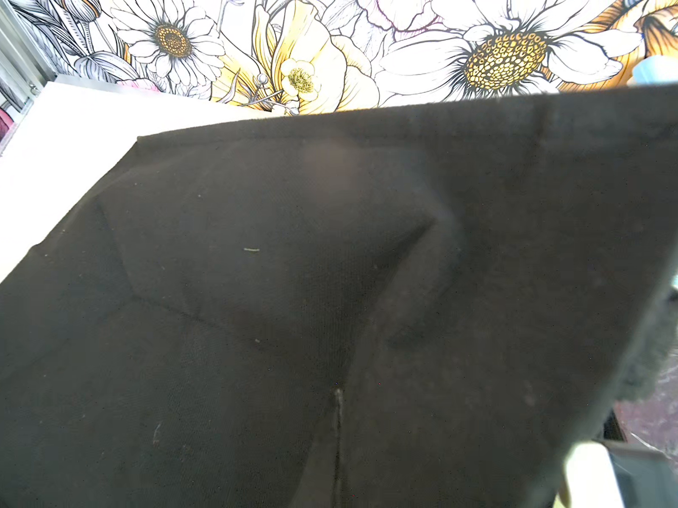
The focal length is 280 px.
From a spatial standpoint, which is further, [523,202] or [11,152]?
[11,152]

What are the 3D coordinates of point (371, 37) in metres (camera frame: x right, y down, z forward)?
(0.044, -0.268, 0.367)

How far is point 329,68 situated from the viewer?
40.3 cm

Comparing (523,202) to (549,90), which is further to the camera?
(549,90)

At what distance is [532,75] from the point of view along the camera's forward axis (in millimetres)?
405

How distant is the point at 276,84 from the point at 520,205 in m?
0.445

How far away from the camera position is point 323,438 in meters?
0.072

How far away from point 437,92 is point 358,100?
124 mm

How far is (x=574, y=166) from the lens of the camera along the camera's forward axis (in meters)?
0.059

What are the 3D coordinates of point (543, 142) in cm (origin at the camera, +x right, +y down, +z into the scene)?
(4.7, -2.4, 6.3)

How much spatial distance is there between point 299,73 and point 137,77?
0.769 ft

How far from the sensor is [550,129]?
0.203 ft

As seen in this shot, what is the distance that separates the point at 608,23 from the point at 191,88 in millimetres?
573

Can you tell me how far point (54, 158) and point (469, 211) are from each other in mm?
463

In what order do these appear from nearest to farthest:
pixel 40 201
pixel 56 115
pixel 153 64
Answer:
pixel 40 201
pixel 56 115
pixel 153 64

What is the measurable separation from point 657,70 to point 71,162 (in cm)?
74.7

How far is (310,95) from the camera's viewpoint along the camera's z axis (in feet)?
1.438

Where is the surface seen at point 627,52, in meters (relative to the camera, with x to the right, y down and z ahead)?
(0.400, -0.261, 0.373)

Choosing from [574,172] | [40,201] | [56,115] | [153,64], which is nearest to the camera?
[574,172]

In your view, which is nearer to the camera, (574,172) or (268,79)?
(574,172)

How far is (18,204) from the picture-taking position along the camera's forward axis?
314 mm

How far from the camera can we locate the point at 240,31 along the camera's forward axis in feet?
1.191

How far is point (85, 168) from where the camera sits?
1.127 feet
